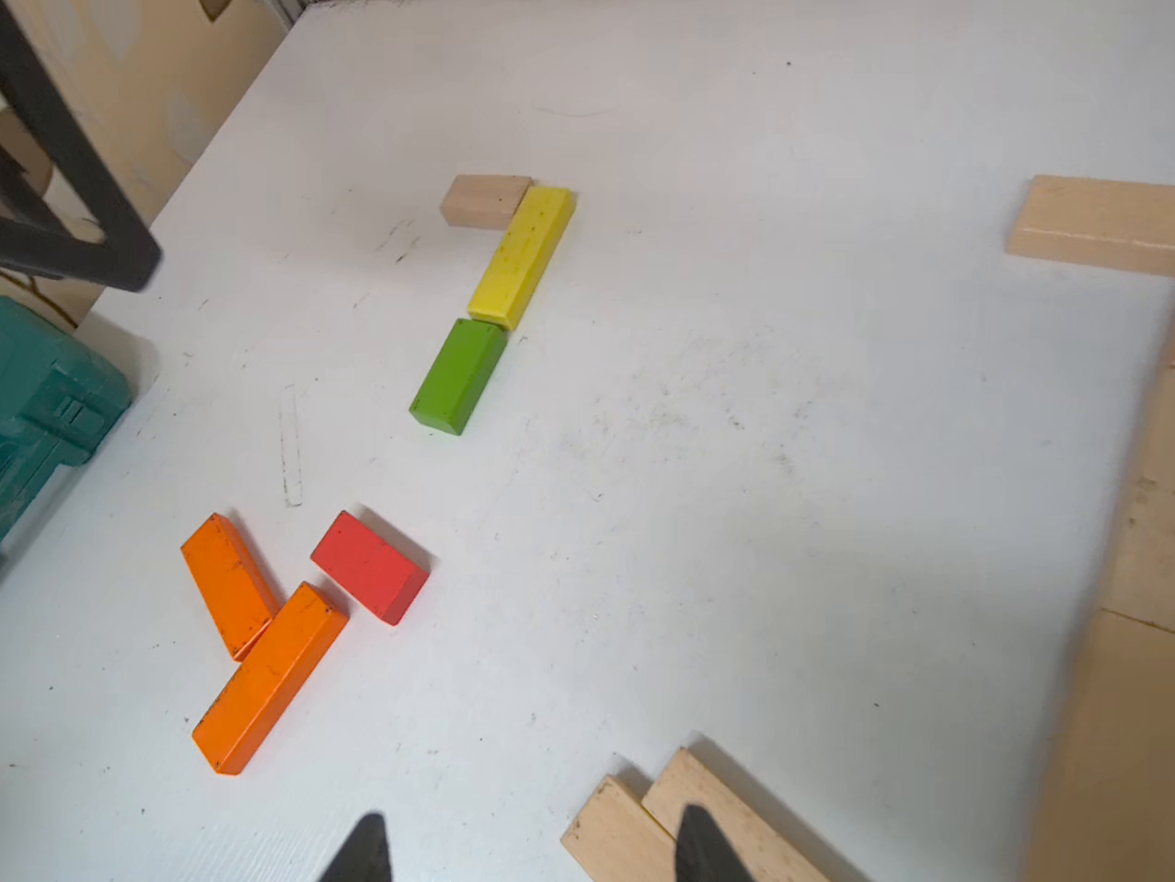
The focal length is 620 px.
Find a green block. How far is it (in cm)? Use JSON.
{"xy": [474, 344], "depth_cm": 34.6}
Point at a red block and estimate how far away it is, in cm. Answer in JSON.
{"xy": [363, 563], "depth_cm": 31.2}
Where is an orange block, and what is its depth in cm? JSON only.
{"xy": [302, 632], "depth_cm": 30.9}
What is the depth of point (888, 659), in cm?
22.7
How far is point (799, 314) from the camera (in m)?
0.296
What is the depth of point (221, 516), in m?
0.367
